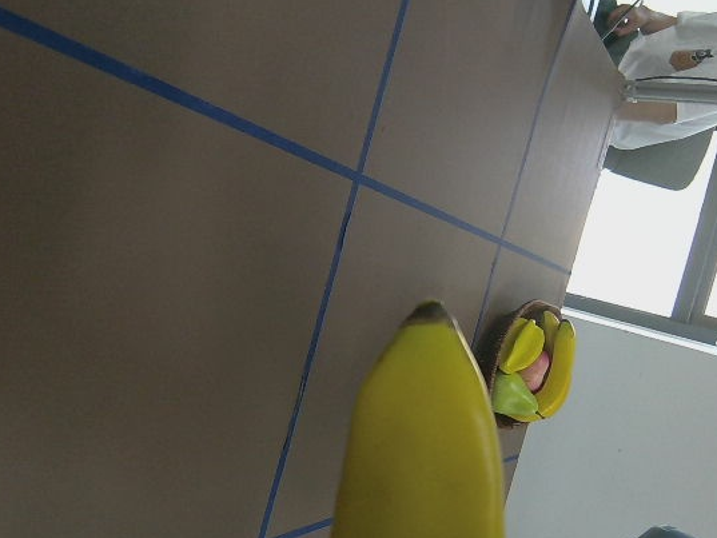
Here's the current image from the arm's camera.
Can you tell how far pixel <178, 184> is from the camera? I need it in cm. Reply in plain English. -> The range from the camera to pixel <178, 184> is 45.9 centimeters.
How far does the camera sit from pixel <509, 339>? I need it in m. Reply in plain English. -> The camera sees pixel <509, 339> at a depth of 0.990 meters.
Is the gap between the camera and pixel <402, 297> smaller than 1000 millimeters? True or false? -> True
